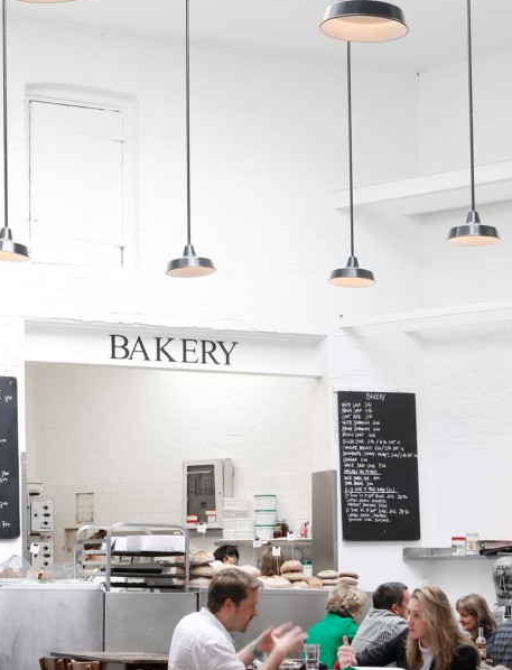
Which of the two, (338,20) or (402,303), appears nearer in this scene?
(338,20)

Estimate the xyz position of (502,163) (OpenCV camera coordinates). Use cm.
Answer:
(206, -143, 1119)

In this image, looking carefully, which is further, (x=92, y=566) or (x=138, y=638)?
(x=92, y=566)

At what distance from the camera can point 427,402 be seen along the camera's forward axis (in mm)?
12357

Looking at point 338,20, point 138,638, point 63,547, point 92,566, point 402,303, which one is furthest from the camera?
point 63,547

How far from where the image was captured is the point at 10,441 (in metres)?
10.5

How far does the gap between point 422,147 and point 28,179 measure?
12.7ft

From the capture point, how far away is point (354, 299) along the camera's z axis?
1214cm

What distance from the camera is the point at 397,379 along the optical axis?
1220cm

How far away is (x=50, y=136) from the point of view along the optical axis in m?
11.3

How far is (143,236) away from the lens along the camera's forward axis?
11.3 meters

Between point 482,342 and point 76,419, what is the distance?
17.1ft

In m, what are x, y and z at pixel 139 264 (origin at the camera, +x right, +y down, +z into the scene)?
(-0.99, -0.59, 11.27)

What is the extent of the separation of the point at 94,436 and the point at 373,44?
5.52 meters

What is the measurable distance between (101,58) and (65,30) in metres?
0.38

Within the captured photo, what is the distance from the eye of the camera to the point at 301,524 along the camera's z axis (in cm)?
1251

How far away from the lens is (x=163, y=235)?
37.4 ft

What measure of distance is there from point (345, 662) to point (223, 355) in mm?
5776

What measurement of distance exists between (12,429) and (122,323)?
131 cm

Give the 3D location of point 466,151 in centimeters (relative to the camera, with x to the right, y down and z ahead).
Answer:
(193, -168, 1229)

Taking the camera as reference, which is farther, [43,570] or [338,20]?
[43,570]

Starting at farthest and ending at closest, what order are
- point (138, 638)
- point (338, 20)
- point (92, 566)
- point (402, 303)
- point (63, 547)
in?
point (63, 547)
point (402, 303)
point (92, 566)
point (138, 638)
point (338, 20)

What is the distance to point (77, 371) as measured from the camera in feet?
49.6
